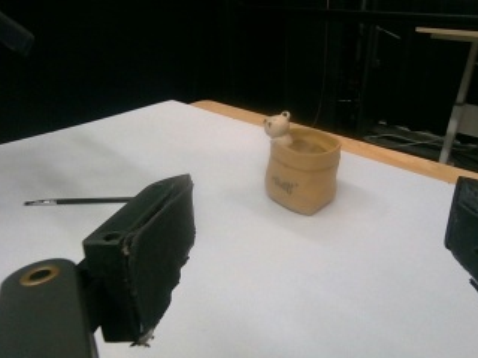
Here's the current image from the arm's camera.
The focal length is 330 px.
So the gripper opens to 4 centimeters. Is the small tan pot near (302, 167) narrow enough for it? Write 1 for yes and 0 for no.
0
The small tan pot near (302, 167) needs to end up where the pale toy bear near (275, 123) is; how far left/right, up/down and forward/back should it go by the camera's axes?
Left by 2.8 centimeters; up by 4.7 centimeters; forward by 0.7 centimeters
